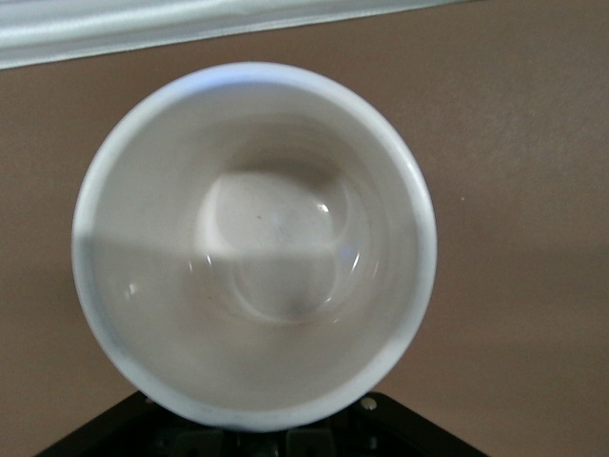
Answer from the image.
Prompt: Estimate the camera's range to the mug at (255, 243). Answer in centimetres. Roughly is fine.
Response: Approx. 17cm.

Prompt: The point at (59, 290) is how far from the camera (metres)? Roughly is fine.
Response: Approx. 0.23m.

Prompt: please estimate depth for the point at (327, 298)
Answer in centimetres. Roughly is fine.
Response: Approx. 17cm.

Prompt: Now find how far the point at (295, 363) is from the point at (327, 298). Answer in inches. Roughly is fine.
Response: Approx. 2in.

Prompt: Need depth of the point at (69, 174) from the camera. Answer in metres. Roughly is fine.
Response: Approx. 0.23m.

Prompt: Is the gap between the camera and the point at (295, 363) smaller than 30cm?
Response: Yes.

